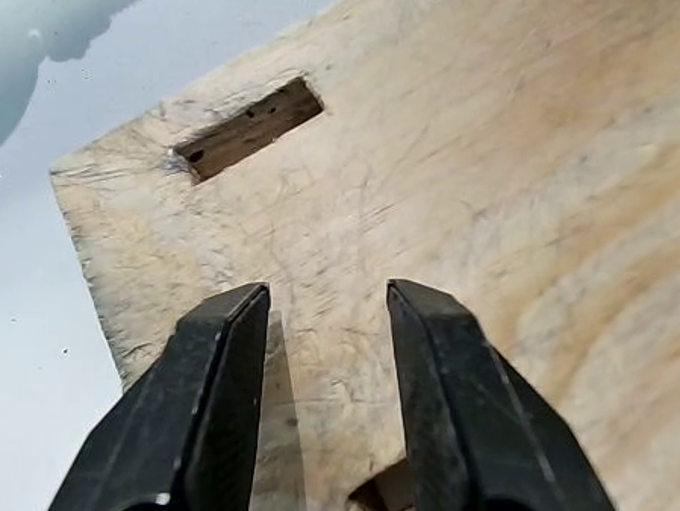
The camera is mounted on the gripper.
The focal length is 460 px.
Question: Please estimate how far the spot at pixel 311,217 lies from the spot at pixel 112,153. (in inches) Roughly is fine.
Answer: 2 inches

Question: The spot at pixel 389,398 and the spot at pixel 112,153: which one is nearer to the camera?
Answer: the spot at pixel 389,398

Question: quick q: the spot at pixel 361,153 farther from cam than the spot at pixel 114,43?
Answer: no

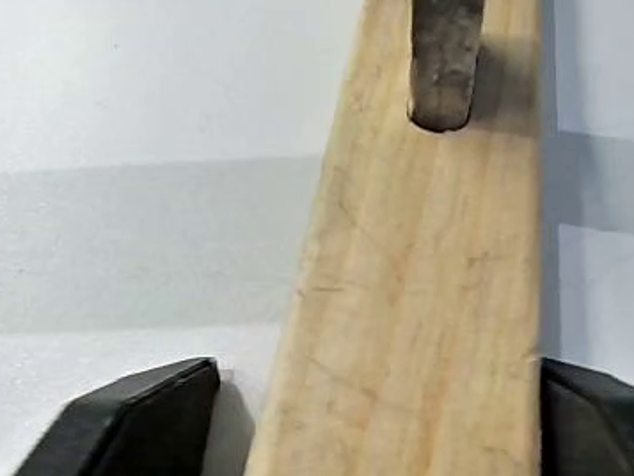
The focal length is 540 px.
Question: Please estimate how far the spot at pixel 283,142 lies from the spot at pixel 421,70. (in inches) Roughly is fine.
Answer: 2 inches

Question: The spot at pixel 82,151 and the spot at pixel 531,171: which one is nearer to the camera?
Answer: the spot at pixel 531,171

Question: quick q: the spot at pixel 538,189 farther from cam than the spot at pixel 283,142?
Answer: no

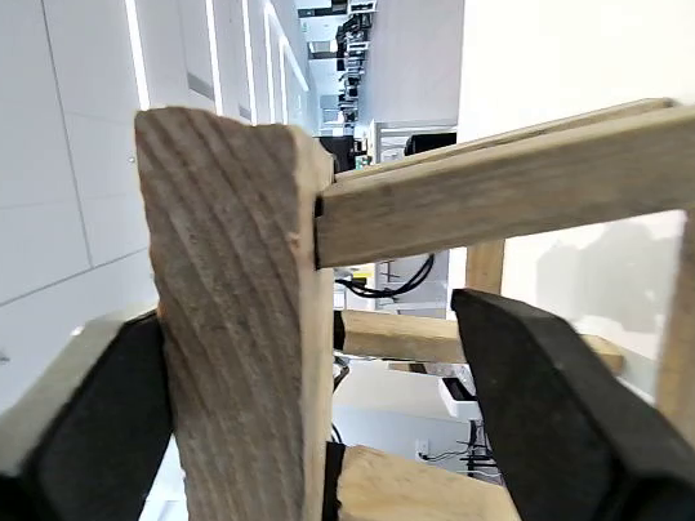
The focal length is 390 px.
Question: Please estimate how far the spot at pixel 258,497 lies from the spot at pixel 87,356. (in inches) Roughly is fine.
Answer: 2 inches

